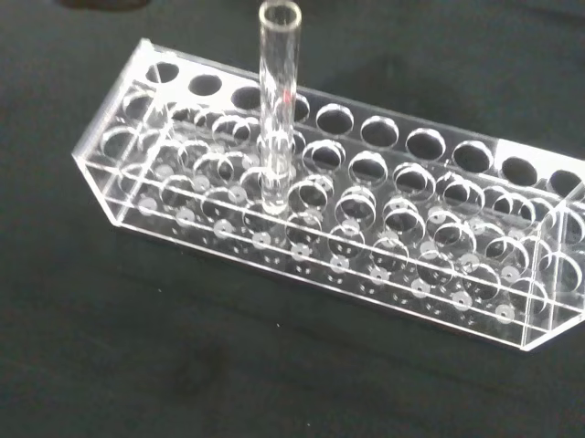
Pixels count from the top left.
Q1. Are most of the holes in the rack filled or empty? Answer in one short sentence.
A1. Most of the holes in the rack are empty.

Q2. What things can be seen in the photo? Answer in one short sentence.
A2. A clear test tube and a clear plastic rack with round holes are on a dark surface.

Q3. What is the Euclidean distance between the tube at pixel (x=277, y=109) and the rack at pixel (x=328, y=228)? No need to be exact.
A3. Straight-line distance, the tube at pixel (x=277, y=109) to the rack at pixel (x=328, y=228): 7 centimetres.

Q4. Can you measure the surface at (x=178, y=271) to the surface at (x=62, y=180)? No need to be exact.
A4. Between the surface at (x=178, y=271) and the surface at (x=62, y=180), the distance is 10 centimetres.

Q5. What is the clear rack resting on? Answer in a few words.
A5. On a dark surface.

